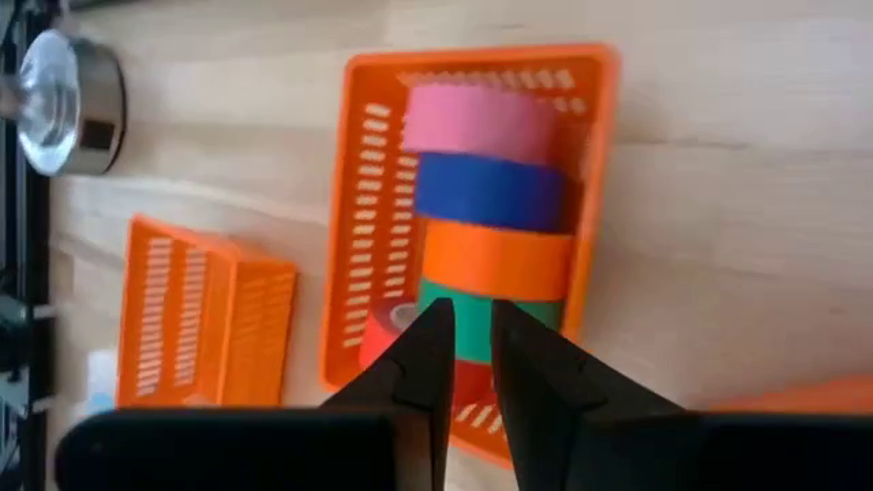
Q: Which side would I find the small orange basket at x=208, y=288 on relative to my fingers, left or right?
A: Left
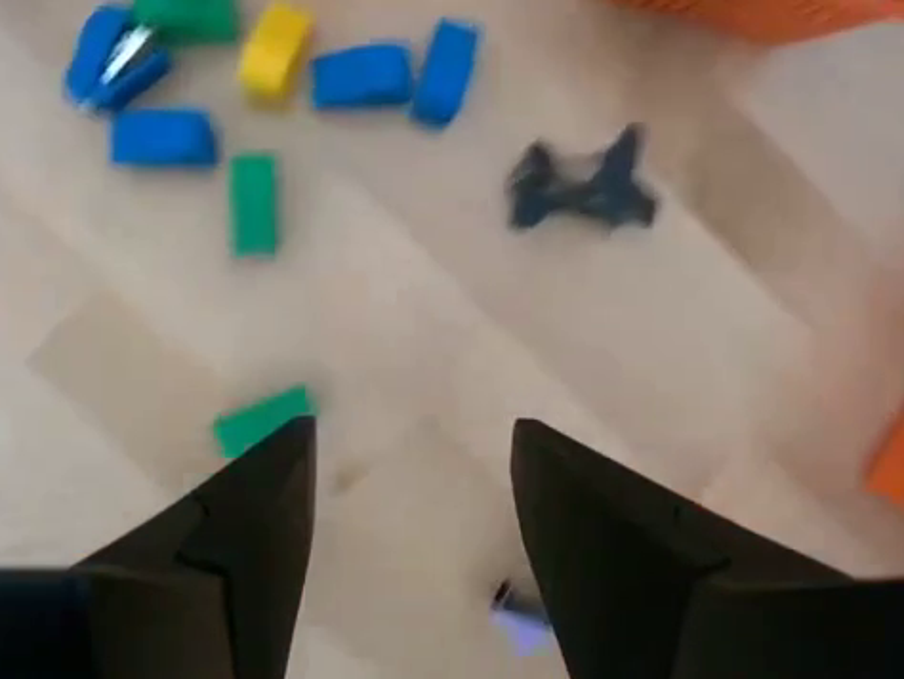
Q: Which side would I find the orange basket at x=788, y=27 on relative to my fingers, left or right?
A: Right
